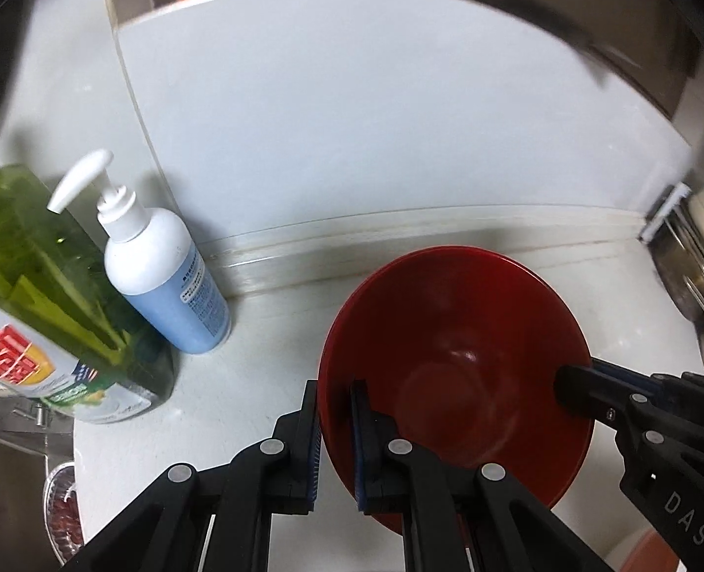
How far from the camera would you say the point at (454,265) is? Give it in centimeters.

approx. 13.5 centimeters

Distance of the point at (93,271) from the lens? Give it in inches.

approx. 5.0 inches

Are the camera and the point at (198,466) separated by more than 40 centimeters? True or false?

false

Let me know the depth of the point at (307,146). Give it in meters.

approx. 0.180 meters

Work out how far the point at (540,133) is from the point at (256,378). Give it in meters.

approx. 0.317 meters

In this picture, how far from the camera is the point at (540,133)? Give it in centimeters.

approx. 19.9 centimeters

